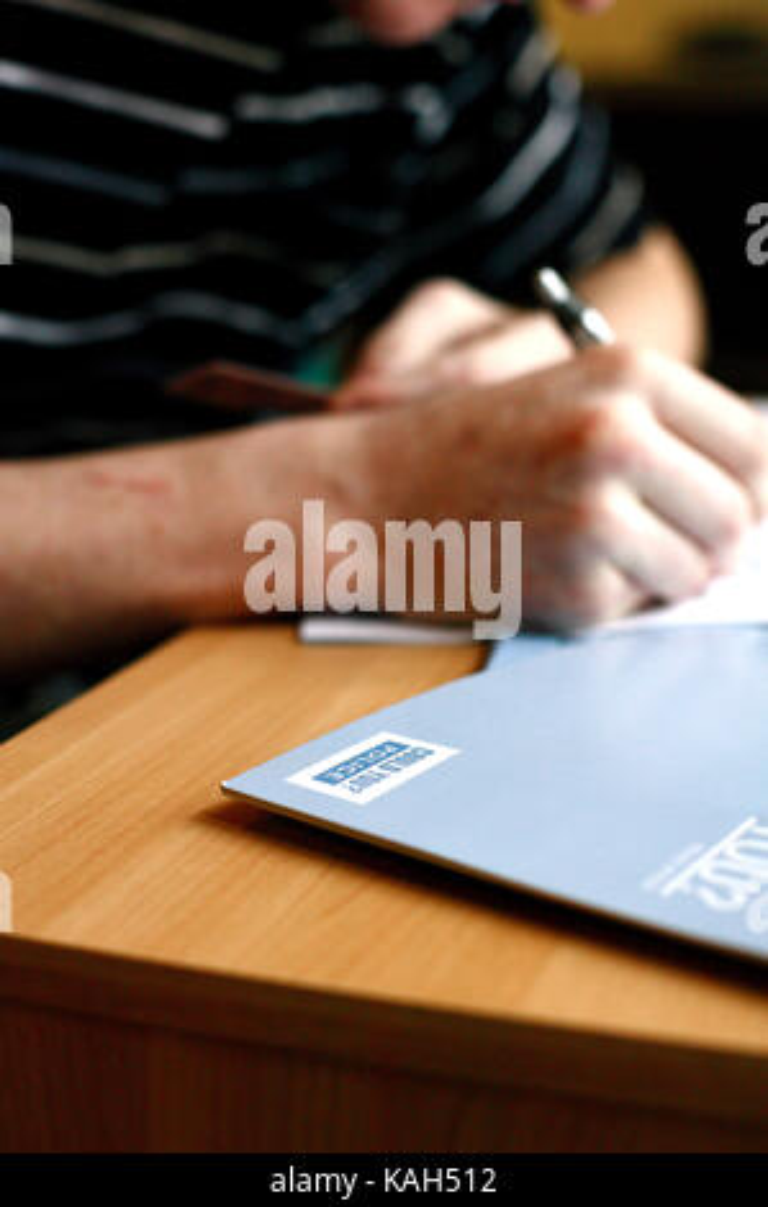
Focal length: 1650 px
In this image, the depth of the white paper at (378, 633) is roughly 0.602 m.
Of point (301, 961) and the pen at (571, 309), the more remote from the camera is the pen at (571, 309).
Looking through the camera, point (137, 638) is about 0.645 m away.
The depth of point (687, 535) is 0.597 m.
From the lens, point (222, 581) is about 0.621 m away.
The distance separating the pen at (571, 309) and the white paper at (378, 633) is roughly 0.156 m.
